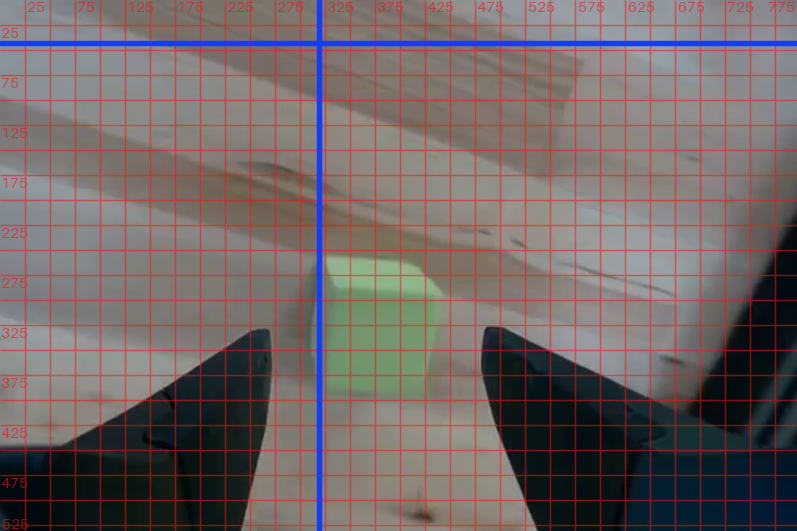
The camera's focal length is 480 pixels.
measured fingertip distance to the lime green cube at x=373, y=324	20 millimeters
